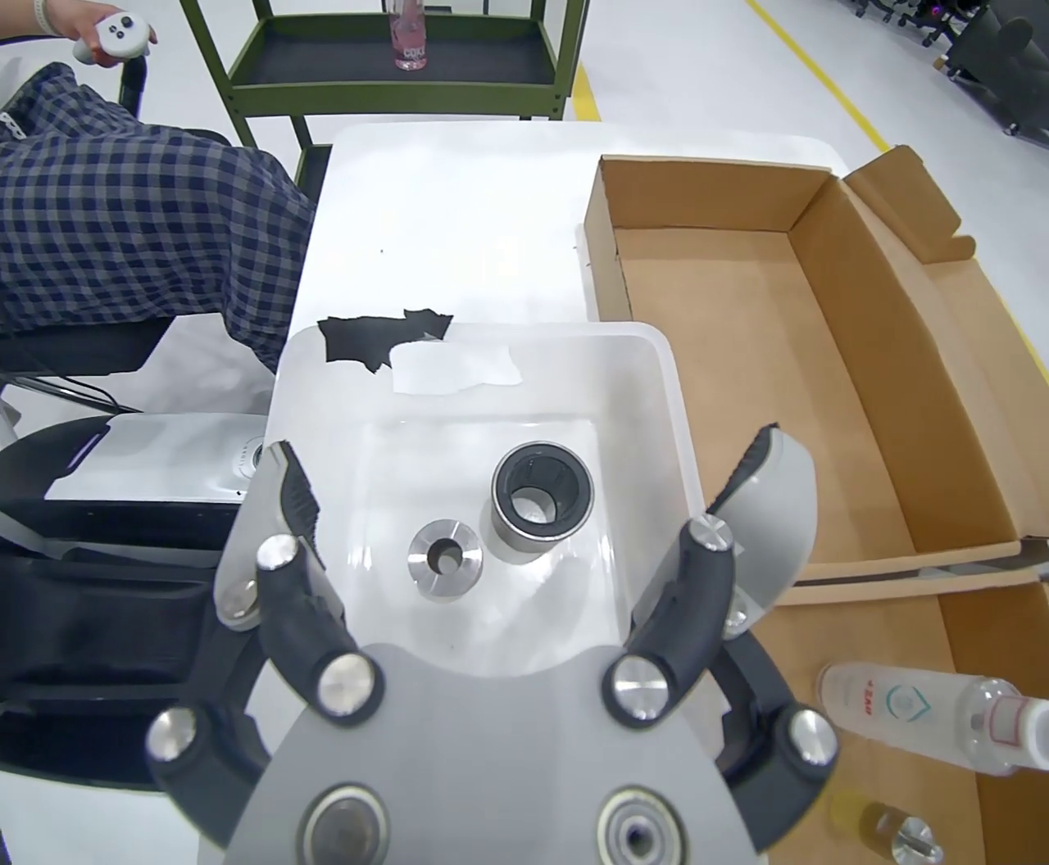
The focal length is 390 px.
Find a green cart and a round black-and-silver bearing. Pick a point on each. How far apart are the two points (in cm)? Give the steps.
Green cart: at (297, 67), depth ≈ 80.0 cm
Round black-and-silver bearing: at (547, 503), depth ≈ 26.4 cm
Gap across the image ≈ 96.8 cm
Depth gap = 80.0 − 26.4 = 53.6 cm
Total distance = √(gap across the image² + depth gap²) = √(96.8² + 53.6²) = 110.6 cm
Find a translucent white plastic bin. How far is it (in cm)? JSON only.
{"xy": [388, 460], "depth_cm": 27.5}
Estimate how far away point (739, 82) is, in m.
1.675
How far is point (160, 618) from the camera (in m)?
0.496
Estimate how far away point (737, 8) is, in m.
2.071
